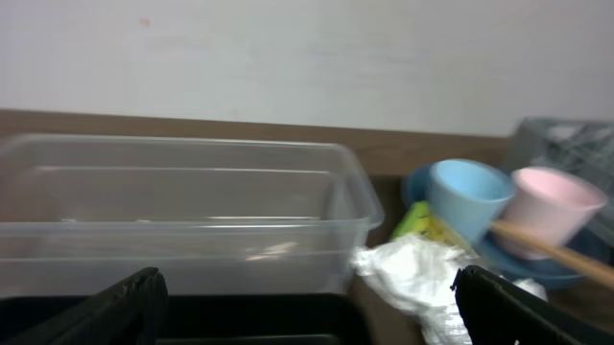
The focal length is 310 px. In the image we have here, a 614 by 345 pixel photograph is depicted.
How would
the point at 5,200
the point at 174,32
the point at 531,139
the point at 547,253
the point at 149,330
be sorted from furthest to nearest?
the point at 174,32
the point at 531,139
the point at 547,253
the point at 5,200
the point at 149,330

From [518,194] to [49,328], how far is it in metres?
0.375

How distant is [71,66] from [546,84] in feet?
2.847

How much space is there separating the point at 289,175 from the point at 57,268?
21.0cm

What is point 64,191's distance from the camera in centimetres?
31.0

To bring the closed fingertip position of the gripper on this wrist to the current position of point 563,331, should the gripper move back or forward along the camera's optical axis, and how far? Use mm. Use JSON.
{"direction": "back", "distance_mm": 36}

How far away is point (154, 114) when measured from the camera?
1.861ft

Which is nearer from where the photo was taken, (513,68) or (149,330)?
(149,330)

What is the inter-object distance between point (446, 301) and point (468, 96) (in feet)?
1.583

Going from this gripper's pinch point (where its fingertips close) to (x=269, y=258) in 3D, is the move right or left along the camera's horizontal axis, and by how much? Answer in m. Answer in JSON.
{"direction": "left", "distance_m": 0.030}

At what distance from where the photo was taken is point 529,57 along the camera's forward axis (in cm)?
57.7

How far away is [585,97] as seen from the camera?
630mm

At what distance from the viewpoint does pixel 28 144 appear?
27.5 centimetres

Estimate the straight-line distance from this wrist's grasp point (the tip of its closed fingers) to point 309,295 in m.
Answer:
0.151

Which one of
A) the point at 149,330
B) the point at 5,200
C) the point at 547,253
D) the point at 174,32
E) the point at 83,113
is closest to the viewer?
the point at 149,330

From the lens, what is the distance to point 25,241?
0.202 meters

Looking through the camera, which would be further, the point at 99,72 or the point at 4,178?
the point at 99,72

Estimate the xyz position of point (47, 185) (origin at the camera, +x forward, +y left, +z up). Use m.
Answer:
(0.300, 0.255, -0.012)

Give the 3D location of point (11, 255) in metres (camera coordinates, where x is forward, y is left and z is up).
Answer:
(0.206, 0.198, -0.055)

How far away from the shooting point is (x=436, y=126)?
0.635 meters

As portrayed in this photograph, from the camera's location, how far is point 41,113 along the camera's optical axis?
1.775 feet

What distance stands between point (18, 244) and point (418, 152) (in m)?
0.535

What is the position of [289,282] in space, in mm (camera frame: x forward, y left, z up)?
(261, 17, -92)

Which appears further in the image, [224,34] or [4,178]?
[224,34]

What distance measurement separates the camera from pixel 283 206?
14.17 inches

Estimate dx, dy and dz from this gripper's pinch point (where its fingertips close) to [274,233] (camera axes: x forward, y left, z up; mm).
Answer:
(129, 24, -10)

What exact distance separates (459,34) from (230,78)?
0.409 meters
